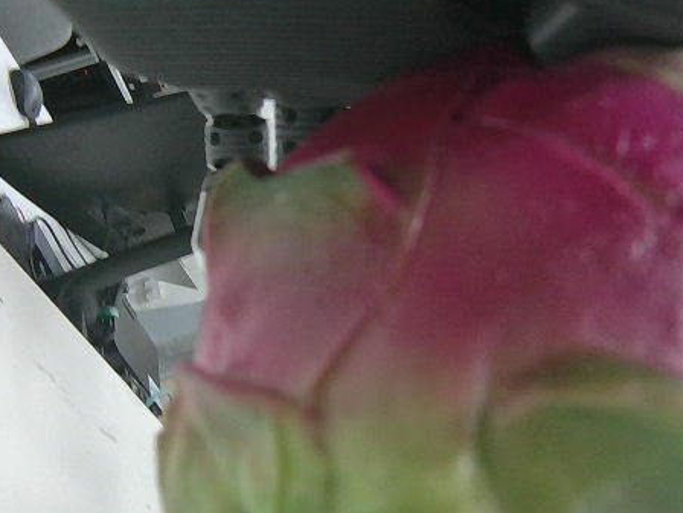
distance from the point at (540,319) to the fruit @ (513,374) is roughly 6 millimetres
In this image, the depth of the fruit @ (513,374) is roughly 72 millimetres.
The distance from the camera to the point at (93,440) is 893 millimetres.
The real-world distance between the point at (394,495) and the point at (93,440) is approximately 909 millimetres.
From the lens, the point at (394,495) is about 71 millimetres away.
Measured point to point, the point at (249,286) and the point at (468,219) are 28 millimetres apart.
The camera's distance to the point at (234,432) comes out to 79 millimetres.
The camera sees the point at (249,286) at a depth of 87 millimetres.
